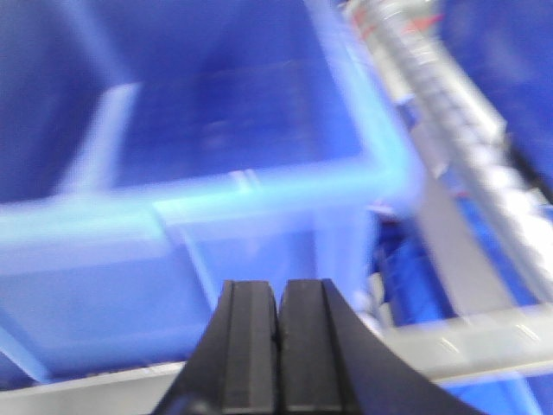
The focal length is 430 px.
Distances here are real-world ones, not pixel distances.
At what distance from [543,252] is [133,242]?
0.34 metres

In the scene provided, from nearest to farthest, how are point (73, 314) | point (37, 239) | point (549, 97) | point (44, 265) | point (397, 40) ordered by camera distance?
point (37, 239), point (44, 265), point (73, 314), point (549, 97), point (397, 40)

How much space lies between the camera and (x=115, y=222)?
20.1 centimetres

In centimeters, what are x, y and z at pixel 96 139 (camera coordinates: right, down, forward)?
(-22.4, -6.6, 53.6)

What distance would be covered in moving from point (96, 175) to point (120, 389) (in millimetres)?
253

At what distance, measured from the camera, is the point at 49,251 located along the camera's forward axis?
0.719ft

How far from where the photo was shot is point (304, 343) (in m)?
0.09

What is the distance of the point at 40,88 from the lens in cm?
51.4

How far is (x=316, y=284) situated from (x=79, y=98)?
59.0 centimetres

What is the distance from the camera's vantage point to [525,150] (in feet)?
1.42

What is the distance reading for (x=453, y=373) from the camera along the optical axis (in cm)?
32.9

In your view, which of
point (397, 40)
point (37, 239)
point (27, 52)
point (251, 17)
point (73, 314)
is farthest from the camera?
point (397, 40)

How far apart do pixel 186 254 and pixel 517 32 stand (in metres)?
0.42

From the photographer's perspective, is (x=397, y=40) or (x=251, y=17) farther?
(x=397, y=40)

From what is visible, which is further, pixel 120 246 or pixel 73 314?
pixel 73 314

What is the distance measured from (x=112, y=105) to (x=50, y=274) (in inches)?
16.03

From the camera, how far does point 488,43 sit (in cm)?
50.9

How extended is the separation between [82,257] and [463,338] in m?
0.26

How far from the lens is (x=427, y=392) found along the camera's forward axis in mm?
68

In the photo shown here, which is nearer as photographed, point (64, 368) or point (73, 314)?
point (73, 314)

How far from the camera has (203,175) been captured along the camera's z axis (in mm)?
465

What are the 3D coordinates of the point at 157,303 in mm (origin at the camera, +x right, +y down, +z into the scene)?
(-72, 68, 261)

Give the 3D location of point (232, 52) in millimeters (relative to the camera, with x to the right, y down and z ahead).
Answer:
(-61, -199, 607)
